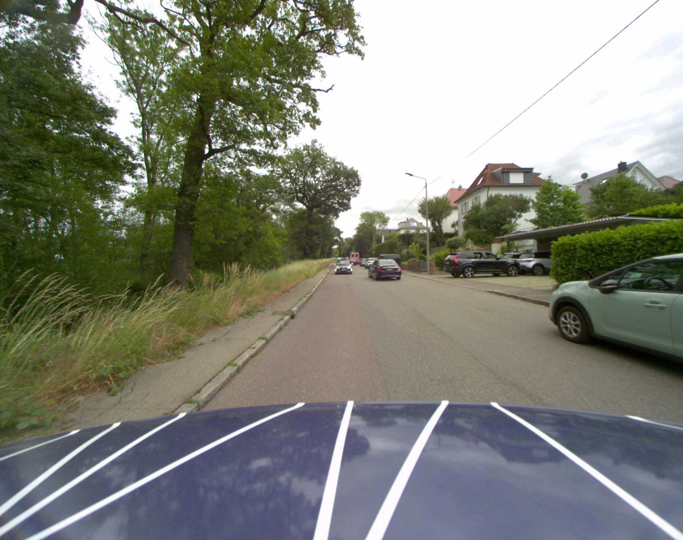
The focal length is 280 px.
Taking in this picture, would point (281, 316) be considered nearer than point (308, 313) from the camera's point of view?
Yes

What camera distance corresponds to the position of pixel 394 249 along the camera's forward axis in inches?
1675

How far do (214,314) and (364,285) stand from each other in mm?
11324

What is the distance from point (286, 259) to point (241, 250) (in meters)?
14.2

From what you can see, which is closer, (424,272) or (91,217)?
(91,217)

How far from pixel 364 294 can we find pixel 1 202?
1099 cm

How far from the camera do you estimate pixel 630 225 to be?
44.4ft

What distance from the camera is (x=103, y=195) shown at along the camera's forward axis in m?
20.0

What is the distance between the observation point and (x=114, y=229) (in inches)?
806

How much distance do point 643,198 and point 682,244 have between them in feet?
107

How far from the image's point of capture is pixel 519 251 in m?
24.6

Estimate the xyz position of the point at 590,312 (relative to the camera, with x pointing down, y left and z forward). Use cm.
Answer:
(64, -377, 410)

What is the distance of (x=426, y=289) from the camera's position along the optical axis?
13919 mm

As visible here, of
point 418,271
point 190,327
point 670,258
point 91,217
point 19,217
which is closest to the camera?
point 190,327

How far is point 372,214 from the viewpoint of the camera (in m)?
78.8

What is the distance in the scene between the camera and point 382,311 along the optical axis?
894 cm

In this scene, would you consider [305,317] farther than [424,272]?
No

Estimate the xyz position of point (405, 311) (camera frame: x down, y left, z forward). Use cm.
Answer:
(128, -200, 873)

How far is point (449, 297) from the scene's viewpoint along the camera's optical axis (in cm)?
1101

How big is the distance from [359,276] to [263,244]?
8.81m

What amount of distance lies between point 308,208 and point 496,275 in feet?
110

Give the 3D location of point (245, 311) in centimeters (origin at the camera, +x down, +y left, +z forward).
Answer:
(112, 257, 769)

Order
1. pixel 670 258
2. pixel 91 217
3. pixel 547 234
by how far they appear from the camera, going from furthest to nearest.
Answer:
pixel 547 234
pixel 91 217
pixel 670 258
